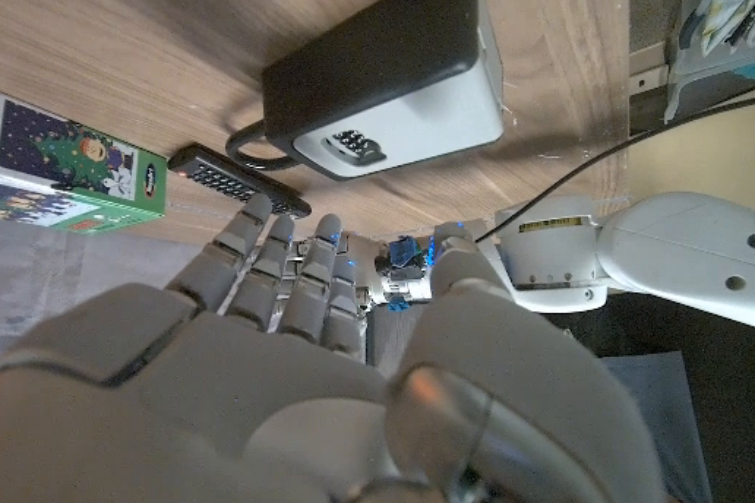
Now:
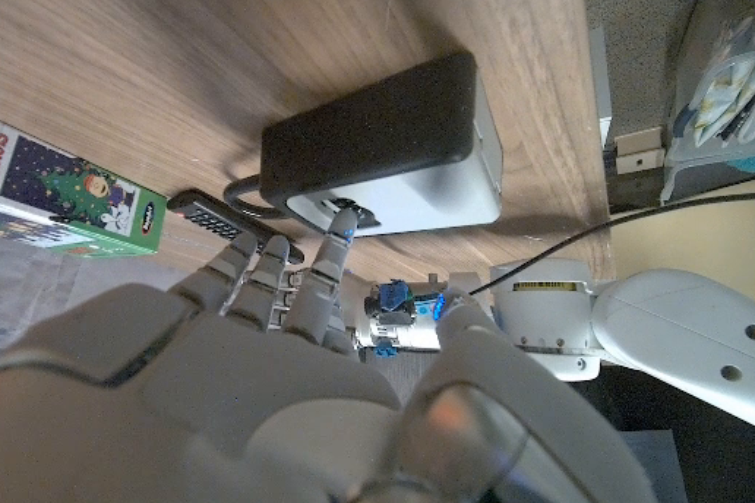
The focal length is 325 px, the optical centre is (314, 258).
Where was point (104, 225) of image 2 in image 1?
[107, 191]
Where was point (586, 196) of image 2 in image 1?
[607, 97]
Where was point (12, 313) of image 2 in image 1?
[26, 301]
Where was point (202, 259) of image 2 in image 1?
[209, 228]
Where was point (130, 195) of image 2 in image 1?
[129, 157]
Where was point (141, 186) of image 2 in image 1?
[139, 147]
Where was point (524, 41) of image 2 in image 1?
out of view
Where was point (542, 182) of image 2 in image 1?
[561, 83]
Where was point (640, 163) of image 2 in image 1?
[642, 83]
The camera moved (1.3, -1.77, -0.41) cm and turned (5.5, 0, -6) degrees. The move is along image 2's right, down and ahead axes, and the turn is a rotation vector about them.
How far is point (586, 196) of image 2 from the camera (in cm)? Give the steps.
In image 1: (607, 97)
Lens distortion: small, but non-square pixels can throw off triangulation
Depth ≈ 23.6 cm
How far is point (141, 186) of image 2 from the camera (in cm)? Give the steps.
In image 1: (139, 147)
Lens distortion: small, but non-square pixels can throw off triangulation
Depth ≈ 30.5 cm
